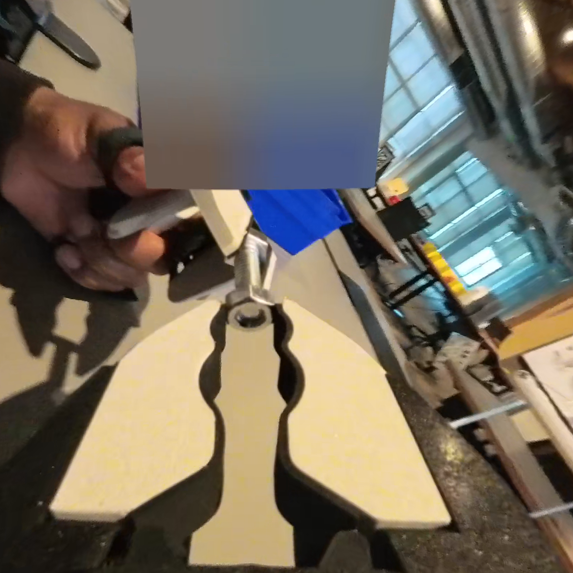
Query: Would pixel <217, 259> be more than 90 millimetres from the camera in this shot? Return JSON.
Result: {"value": true}
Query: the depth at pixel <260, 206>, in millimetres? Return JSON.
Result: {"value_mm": 547}
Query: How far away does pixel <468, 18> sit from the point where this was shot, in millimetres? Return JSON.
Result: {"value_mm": 5438}
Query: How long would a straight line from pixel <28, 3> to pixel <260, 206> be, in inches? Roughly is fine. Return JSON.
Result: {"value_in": 14}
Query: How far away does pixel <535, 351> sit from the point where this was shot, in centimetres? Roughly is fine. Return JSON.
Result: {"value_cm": 62}
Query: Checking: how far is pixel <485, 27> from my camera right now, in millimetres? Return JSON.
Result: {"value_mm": 5467}
